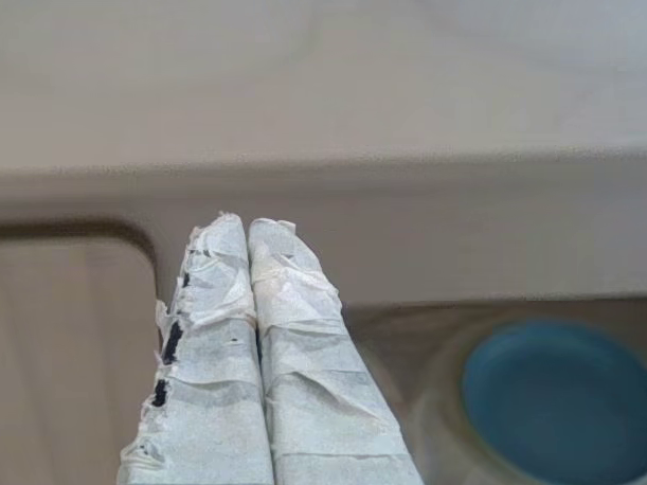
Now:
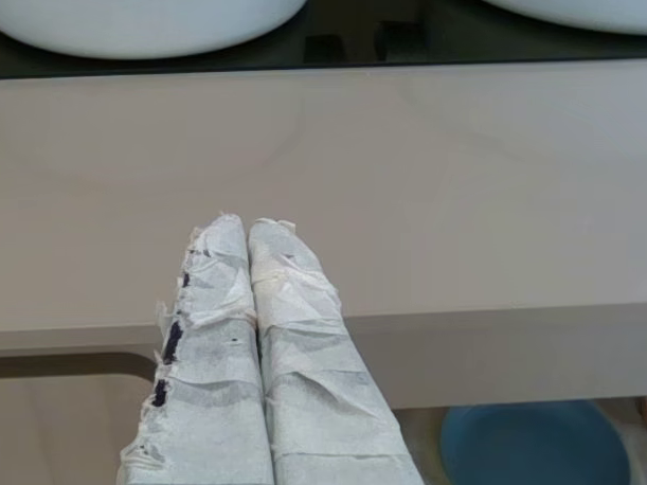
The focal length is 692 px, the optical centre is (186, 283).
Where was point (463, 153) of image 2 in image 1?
[504, 14]
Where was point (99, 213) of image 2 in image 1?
[84, 66]
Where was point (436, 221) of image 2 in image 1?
[479, 73]
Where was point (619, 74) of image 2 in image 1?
out of view
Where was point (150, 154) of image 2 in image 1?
[145, 15]
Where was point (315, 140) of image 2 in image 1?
[333, 4]
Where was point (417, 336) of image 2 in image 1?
[463, 187]
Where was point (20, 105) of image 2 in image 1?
out of view
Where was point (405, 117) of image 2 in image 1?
out of view
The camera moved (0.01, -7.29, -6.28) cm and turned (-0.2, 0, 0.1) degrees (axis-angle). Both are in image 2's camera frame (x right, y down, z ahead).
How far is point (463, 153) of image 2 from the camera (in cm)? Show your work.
Match in image 1: (504, 14)
Lens distortion: small
With the camera's turn undone = (504, 14) rotated by (0.2, 0, -0.1) degrees = (504, 11)
Shift in y = 11 - 153 = -142 px
Pixels from centre = 11 - 283 = -272 px
Depth = (focal length · move down - pixels from centre · move ahead) / shift = (692 · (-7.29) - (-272) · (-6.28)) / (-142) = (-5044.68 - 1708.16) / (-142) = -6752.84 / (-142) = 47.6 cm
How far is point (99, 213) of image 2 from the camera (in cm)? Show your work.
Match in image 1: (84, 66)
Lens distortion: small
With the camera's turn undone = (84, 66) rotated by (0.2, 0, -0.1) degrees = (84, 64)
Shift in y = 64 - 213 = -149 px
Pixels from centre = 64 - 283 = -219 px
Depth = (focal length · move down - pixels from centre · move ahead) / shift = (692 · (-7.29) - (-219) · (-6.28)) / (-149) = (-5044.68 - 1375.32) / (-149) = -6420 / (-149) = 43.1 cm
